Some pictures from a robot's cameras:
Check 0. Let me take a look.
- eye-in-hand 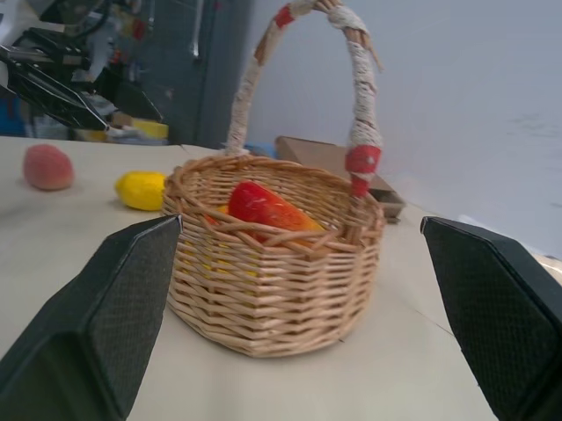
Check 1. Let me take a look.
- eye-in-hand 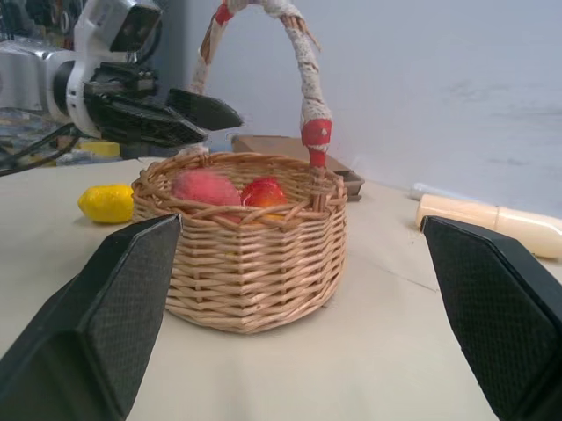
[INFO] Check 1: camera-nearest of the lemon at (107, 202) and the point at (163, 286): The point at (163, 286)
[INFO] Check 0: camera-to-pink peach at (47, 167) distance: 44 cm
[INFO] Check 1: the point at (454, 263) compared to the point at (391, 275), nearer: The point at (454, 263)
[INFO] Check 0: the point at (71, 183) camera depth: 47 cm
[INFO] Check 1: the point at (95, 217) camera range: 43 cm
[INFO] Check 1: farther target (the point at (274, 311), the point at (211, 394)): The point at (274, 311)
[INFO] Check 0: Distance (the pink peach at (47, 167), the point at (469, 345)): 50 cm
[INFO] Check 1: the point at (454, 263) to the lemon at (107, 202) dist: 44 cm
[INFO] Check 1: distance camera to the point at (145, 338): 7 cm
